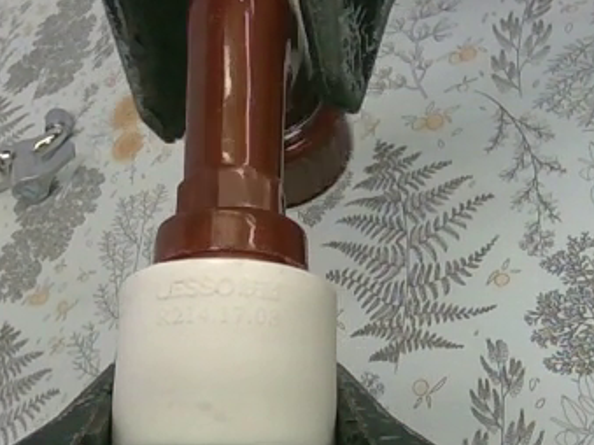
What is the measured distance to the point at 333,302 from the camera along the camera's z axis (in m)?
0.113

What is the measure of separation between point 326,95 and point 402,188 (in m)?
0.295

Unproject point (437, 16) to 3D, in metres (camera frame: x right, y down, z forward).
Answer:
(0.097, -0.143, 0.508)

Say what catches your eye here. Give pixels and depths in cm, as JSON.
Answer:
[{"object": "brown faucet", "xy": [237, 81], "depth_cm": 11.8}]

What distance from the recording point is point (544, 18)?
1.548 feet

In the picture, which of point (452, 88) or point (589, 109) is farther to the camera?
point (452, 88)

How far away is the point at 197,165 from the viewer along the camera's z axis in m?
0.118

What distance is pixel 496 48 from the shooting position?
0.471m

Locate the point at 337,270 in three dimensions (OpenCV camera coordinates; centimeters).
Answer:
(2.3, 2.9, 41.5)

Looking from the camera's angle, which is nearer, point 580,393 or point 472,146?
point 580,393

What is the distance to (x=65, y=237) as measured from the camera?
519 mm

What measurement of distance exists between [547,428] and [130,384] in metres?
0.274

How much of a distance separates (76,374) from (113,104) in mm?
254

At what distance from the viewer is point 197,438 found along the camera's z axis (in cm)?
9.3

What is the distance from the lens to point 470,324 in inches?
14.44

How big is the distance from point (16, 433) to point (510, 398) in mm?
287

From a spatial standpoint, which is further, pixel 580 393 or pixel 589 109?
pixel 589 109

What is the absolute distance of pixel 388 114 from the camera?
47.2 cm
